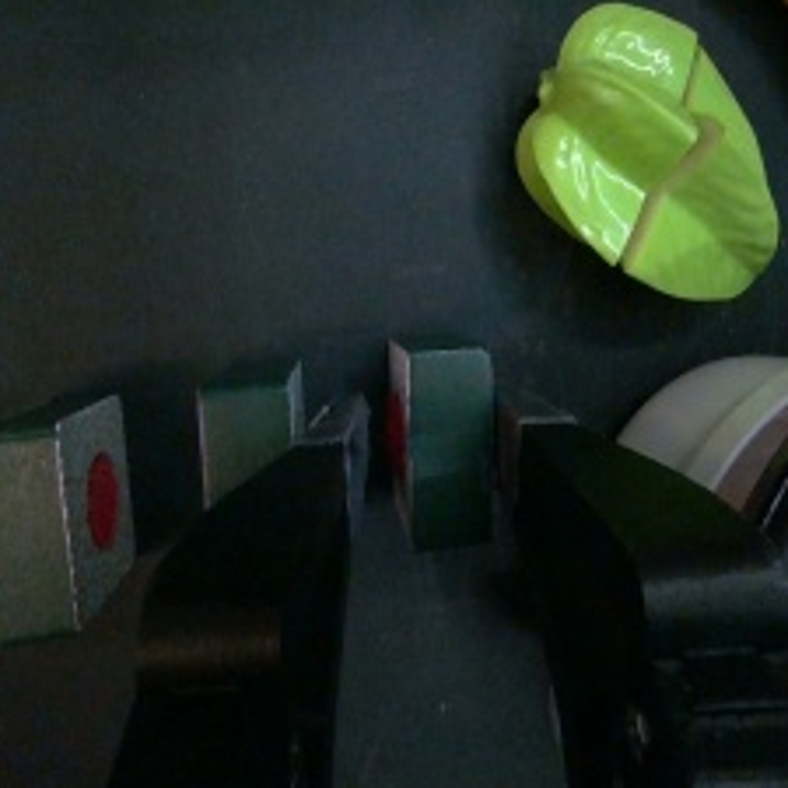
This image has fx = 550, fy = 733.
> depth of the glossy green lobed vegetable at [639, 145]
136 millimetres.
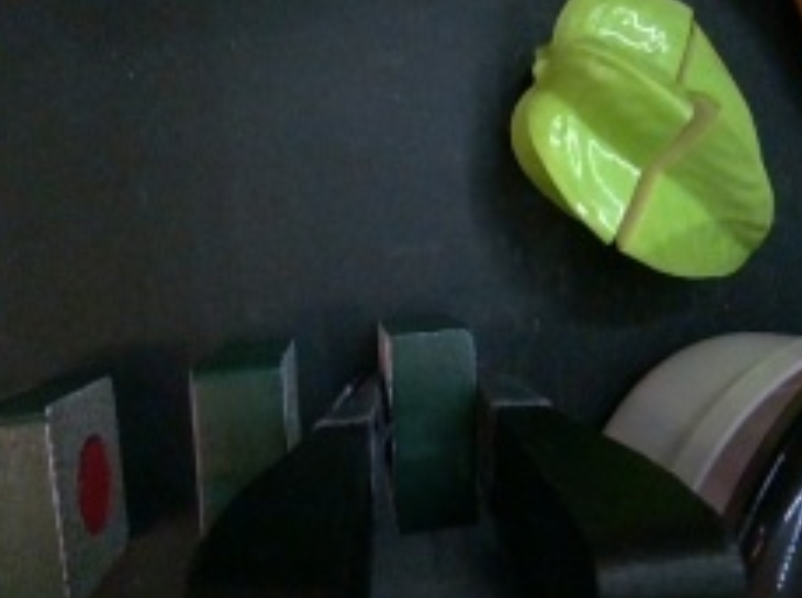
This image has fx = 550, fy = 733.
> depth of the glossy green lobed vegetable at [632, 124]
135 millimetres.
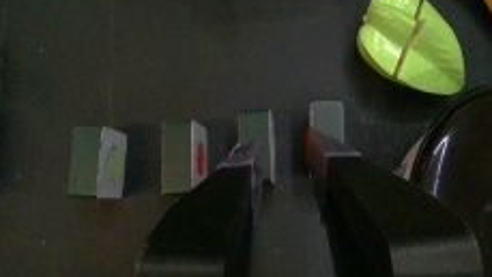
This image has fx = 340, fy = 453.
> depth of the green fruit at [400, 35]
233 millimetres.
